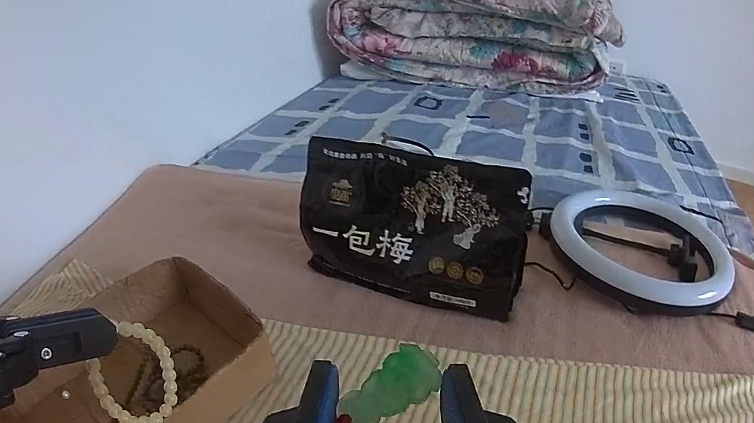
Panning which way, left or right, would be sensible if you want the cardboard box seen at (173, 296) centred in the shot?
left
If you cut the picture in two and binned the half without the part of the cardboard box seen at (173, 296), which half, right or left, did you bin?
right
